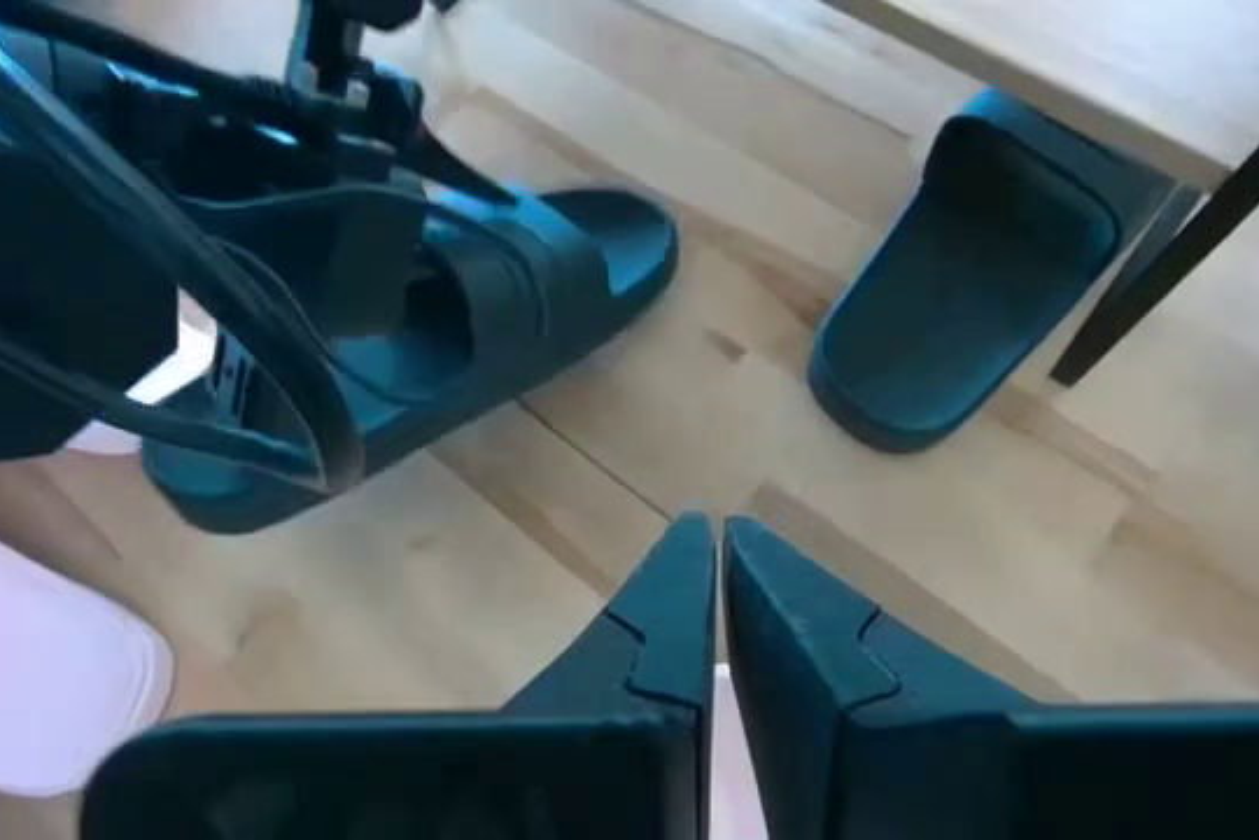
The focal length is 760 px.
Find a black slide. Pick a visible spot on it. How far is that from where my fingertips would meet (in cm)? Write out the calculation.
Where the fingertips would meet: at (738, 552), depth ≈ 10.9 cm
Black slide: at (1029, 208), depth ≈ 32.1 cm
Ahead = object depth - fingertip depth = 32.1 - 10.9 = 21.2 cm
Right of the fingertips ≈ 14.4 cm
Down from the fingertips ≈ -10.9 cm
Total distance = √(ahead² + right² + down²) = √(21.2² + 14.4² + (-10.9)²) = 27.8 cm
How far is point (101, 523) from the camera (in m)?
0.370
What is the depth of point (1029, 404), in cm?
33.6
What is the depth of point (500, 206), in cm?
27.4
